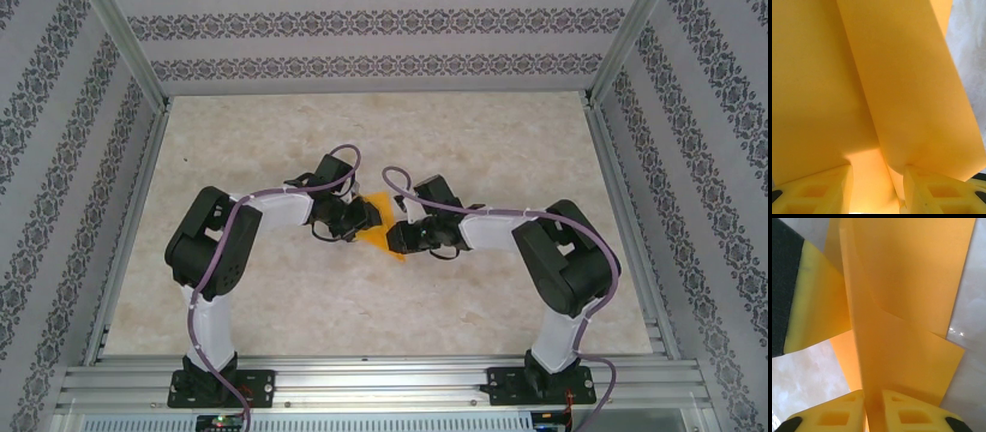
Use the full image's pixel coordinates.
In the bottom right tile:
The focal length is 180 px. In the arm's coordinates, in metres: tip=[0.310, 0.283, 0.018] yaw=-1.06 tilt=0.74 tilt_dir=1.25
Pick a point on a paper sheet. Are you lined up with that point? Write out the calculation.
Paper sheet: pixel (900, 287)
Where the gripper would land if it went straight down: (874, 397)
Gap right in the picture ≈ 0.013 m
Gap up in the picture ≈ 0.057 m
Picture right, in the arm's axes = (cos(yaw), sin(yaw)) = (cos(-1.06), sin(-1.06)) = (0.489, -0.872)
Picture up, in the arm's axes = (-sin(yaw), cos(yaw)) = (0.872, 0.489)
Move = gap right × picture right + gap up × picture up = 0.013 × (0.489, -0.872) + 0.057 × (0.872, 0.489) = (0.056, 0.017) m
Target = tip + move = (0.310, 0.283) + (0.056, 0.017) = (0.366, 0.300) m
Length of the move = √(0.056² + 0.017²) = 0.059 m
Lined up (within 0.02 m)? 0.059 ≥ 0.02, so no
